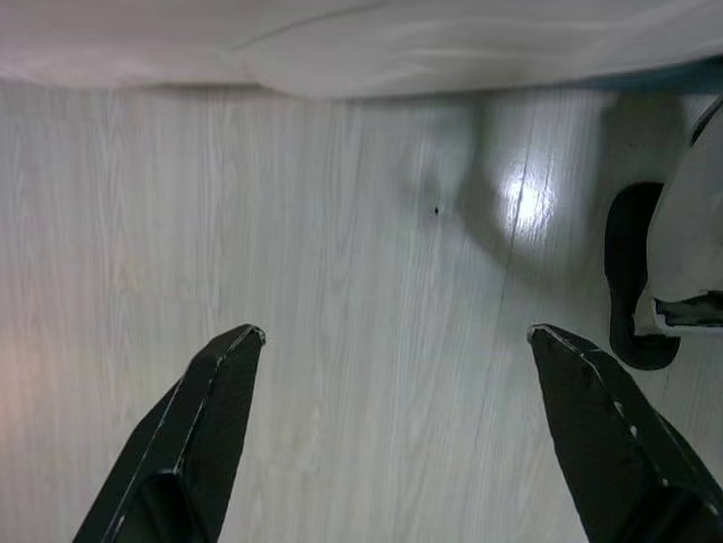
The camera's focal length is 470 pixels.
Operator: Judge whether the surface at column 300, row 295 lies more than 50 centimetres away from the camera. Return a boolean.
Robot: true
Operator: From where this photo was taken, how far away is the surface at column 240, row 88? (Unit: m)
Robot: About 0.581 metres.
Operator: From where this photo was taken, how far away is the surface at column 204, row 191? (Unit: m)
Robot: It's roughly 0.615 metres from the lens.
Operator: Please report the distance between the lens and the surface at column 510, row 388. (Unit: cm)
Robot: The depth is 56.1 centimetres.
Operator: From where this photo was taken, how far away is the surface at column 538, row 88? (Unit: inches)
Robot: Approximately 19.5 inches.
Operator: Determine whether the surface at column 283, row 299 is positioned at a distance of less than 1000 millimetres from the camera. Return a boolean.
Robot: true
